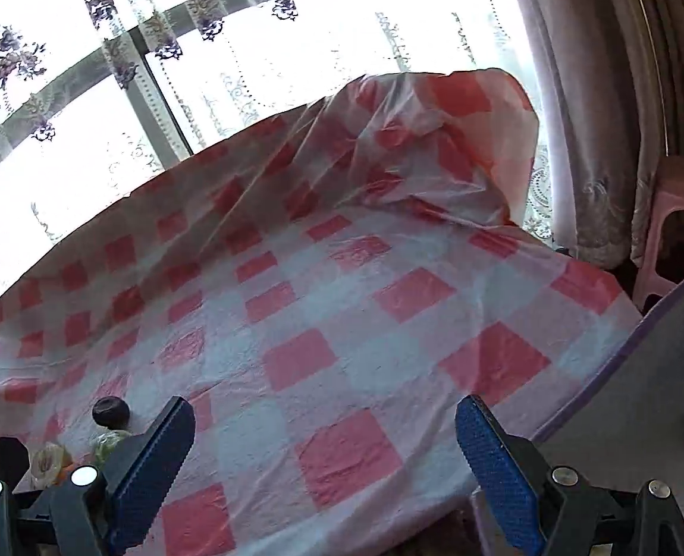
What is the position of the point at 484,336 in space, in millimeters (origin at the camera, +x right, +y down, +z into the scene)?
(101, 40, 243)

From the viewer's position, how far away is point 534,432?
0.555ft

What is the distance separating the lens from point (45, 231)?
1.919 feet

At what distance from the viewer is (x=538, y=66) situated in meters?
0.79

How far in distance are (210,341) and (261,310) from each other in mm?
66

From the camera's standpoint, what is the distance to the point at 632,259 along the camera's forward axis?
925mm

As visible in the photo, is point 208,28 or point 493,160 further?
point 208,28

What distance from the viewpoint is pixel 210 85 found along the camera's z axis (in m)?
0.63

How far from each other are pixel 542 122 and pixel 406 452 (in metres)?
1.07

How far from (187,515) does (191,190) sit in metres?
0.55

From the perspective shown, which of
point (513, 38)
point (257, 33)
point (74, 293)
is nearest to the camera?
point (74, 293)

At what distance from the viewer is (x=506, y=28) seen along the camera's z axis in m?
0.76

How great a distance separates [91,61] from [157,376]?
728mm

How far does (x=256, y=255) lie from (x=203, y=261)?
0.375 ft

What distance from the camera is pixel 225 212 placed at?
595 millimetres

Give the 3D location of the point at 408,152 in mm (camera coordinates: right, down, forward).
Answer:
(78, -147, 406)

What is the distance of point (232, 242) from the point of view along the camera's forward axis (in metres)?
0.58

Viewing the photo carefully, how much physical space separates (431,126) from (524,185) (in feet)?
0.43

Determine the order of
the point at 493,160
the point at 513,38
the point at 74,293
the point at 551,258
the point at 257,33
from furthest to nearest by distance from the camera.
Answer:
1. the point at 513,38
2. the point at 257,33
3. the point at 74,293
4. the point at 493,160
5. the point at 551,258

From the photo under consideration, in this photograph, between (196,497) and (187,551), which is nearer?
(187,551)

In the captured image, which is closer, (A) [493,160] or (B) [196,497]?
(B) [196,497]

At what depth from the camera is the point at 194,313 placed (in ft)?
1.46

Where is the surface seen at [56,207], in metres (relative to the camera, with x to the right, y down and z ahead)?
(-0.589, -0.159, 0.581)
